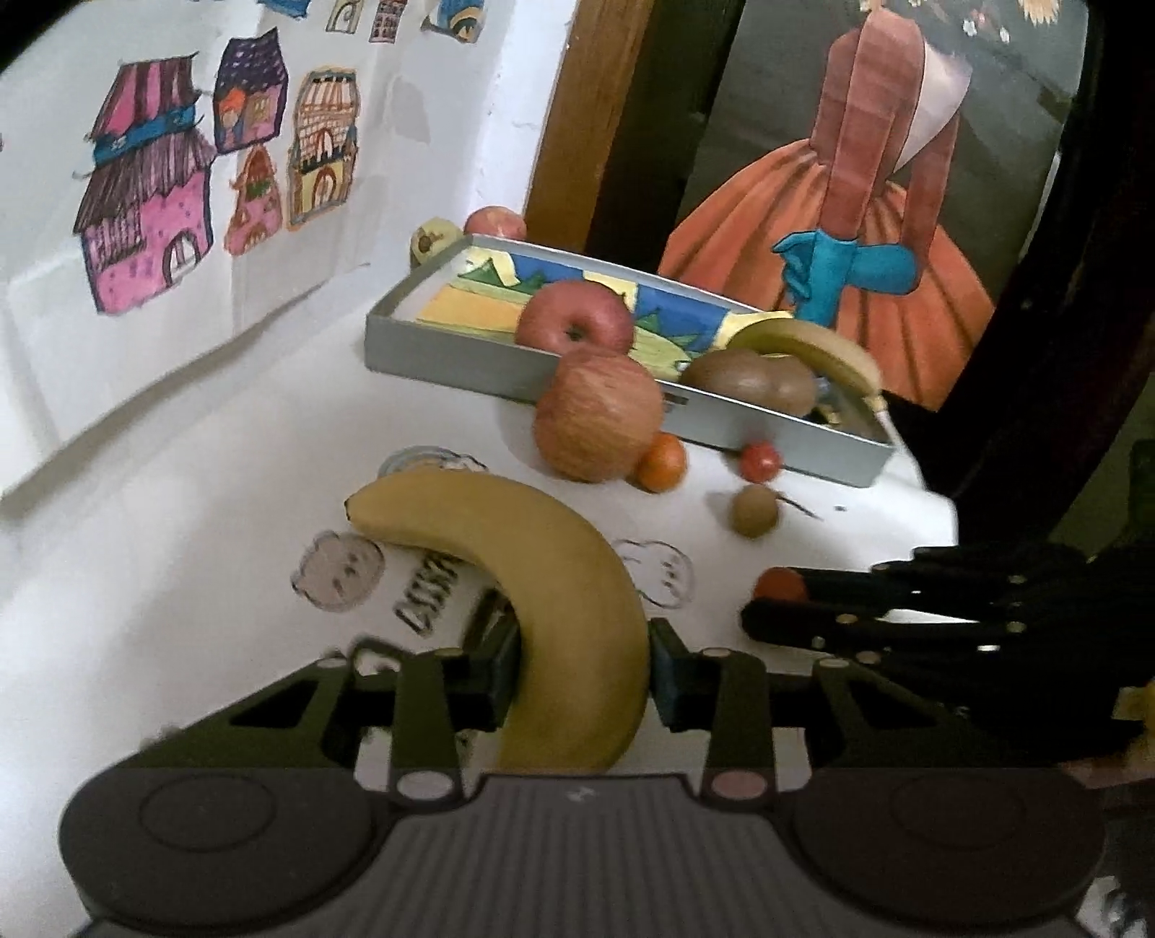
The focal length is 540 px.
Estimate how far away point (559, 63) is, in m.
0.441
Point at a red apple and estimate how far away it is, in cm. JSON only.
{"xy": [567, 314], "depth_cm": 29.2}
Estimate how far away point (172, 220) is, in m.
0.162
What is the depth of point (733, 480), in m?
0.311
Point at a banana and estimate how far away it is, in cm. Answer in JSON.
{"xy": [575, 714], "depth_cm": 12.4}
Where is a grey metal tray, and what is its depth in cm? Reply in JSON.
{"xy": [852, 454], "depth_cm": 31.8}
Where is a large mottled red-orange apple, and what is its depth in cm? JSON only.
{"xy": [599, 415], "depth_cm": 23.4}
